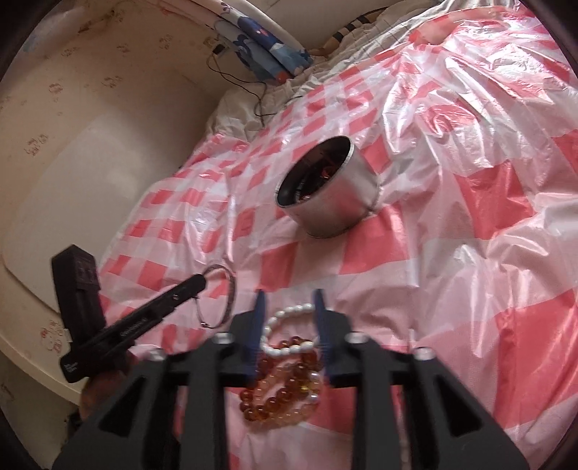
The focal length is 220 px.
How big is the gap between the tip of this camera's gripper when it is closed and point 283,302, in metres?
0.070

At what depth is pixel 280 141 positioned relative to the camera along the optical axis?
1.524 feet

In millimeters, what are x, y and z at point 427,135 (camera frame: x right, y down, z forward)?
(121, -94, 151)

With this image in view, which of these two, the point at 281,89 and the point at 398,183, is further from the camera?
the point at 281,89

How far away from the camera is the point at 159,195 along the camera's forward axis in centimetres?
52.3

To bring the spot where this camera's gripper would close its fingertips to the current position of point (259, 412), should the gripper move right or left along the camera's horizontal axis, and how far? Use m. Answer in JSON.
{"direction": "left", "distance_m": 0.023}

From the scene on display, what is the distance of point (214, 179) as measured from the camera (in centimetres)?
56.0

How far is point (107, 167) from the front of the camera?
61.4 centimetres

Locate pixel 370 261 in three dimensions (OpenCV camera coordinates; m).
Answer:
(0.058, 0.013, 0.152)

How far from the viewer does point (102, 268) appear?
15.70 inches

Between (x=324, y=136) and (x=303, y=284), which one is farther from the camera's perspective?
(x=324, y=136)

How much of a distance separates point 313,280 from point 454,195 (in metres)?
0.129

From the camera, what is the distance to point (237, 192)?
1.448ft

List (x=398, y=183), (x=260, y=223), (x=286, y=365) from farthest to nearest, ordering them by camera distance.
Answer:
(x=260, y=223)
(x=398, y=183)
(x=286, y=365)

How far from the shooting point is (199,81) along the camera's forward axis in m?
0.961

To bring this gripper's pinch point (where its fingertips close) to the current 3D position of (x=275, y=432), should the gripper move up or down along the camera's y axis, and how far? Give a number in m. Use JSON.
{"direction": "down", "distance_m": 0.094}

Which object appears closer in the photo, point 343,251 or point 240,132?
point 343,251

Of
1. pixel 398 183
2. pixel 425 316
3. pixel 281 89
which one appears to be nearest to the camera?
pixel 425 316

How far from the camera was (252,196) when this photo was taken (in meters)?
0.382

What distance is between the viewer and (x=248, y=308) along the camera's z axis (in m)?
0.225

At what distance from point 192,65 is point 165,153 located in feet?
2.040

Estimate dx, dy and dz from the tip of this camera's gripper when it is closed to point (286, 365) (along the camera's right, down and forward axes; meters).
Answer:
(-0.004, 0.054, 0.018)

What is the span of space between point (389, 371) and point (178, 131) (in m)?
1.145

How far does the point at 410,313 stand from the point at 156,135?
3.584 ft

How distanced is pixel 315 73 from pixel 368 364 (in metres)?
0.900

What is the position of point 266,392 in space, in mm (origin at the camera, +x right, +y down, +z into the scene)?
(-18, 111, 137)

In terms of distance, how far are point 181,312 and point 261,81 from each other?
95.0 centimetres
